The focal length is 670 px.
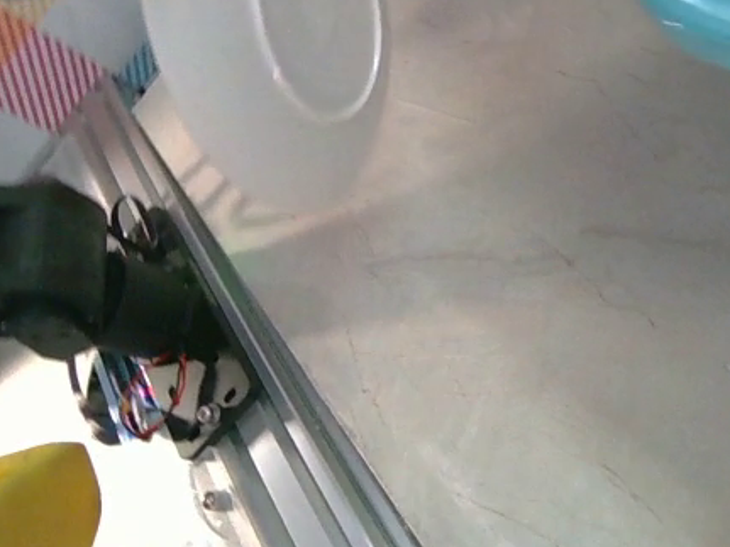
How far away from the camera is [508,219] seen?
353 mm

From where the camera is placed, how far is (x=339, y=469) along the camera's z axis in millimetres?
371

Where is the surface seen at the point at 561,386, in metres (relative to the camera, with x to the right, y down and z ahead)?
(0.093, 0.053, 0.311)

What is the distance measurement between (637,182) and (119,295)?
30.1cm

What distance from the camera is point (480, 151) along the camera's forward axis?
0.38 m

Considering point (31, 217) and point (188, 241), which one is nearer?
point (31, 217)

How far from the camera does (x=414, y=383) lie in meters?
0.36

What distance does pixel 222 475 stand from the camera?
0.42m

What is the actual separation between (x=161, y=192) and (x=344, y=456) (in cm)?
28.5

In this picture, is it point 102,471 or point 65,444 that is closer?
point 65,444

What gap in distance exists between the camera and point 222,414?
42.1 centimetres

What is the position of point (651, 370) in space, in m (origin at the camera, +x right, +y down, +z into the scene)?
(0.127, 0.043, 0.290)

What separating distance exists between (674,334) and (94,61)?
593mm

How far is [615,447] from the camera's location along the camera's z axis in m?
0.29

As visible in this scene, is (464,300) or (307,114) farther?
(464,300)

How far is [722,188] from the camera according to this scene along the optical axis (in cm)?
29.2

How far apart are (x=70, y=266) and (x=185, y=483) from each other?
6.12 inches

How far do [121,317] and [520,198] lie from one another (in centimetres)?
24.6

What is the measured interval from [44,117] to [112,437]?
353 mm

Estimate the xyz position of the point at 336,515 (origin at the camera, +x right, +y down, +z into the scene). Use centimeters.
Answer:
(-1.5, 12.7, 36.3)

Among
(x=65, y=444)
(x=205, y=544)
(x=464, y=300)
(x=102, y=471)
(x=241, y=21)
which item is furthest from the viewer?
(x=102, y=471)

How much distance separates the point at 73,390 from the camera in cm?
51.5

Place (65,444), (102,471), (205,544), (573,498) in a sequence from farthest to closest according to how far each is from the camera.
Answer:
1. (102,471)
2. (205,544)
3. (573,498)
4. (65,444)
